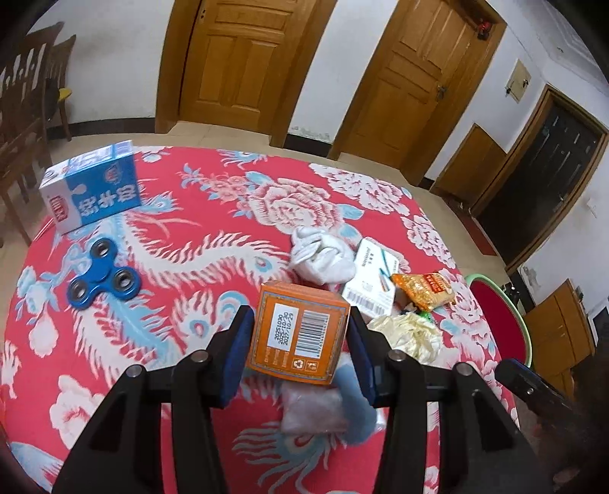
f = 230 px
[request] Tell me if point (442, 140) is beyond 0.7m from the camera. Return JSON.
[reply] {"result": true}
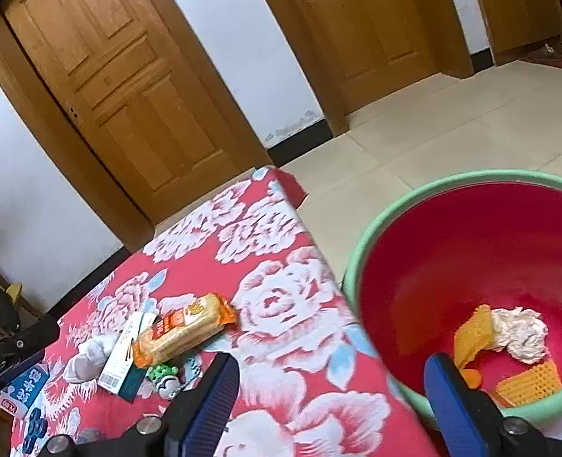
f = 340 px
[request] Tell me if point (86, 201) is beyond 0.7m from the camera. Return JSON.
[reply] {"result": true}
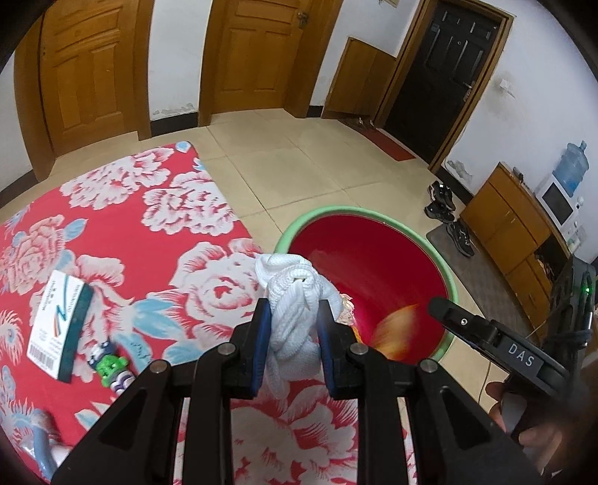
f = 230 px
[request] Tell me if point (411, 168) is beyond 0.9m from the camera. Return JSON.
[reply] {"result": true}
